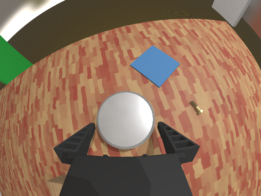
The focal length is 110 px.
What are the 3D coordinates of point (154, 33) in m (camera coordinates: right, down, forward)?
(0.060, -0.162, 0.248)

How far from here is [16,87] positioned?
240mm

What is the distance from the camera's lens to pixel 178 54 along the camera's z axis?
0.223m

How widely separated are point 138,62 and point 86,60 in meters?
0.117

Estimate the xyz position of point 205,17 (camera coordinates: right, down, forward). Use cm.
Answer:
(157.7, -167.9, 158.3)

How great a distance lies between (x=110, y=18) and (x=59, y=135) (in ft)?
6.756

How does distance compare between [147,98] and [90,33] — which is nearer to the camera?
[147,98]

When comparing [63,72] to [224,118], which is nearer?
[224,118]

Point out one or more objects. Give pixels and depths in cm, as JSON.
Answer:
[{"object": "bolt", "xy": [197, 107], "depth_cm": 17.7}, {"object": "can", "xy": [125, 120], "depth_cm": 15.3}, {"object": "tile", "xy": [155, 65], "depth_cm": 21.4}]

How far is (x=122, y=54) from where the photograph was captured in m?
0.231

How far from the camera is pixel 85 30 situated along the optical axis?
5.173ft

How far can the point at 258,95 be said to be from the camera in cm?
17.4

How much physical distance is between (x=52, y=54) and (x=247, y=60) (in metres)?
0.602

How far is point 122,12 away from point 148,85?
213.0 cm

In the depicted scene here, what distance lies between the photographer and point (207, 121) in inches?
6.87

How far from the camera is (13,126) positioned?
0.197m

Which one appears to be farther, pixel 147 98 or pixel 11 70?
pixel 11 70

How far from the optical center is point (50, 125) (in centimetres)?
19.3
